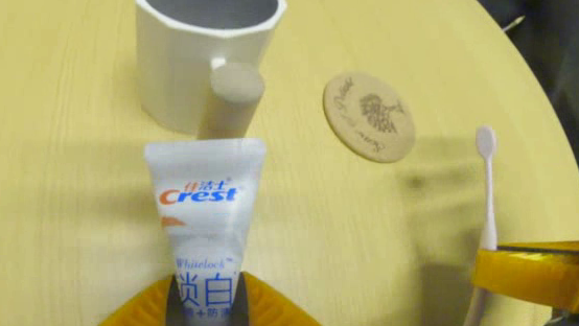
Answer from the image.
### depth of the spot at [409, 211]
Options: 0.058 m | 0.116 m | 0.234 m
0.234 m

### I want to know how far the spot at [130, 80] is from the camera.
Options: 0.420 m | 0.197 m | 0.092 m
0.197 m

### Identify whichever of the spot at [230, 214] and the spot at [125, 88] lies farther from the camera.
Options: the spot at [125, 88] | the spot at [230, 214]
the spot at [125, 88]

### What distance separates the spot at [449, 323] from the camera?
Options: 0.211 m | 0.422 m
0.211 m

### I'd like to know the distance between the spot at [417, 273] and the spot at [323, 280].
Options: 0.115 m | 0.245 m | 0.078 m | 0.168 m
0.078 m

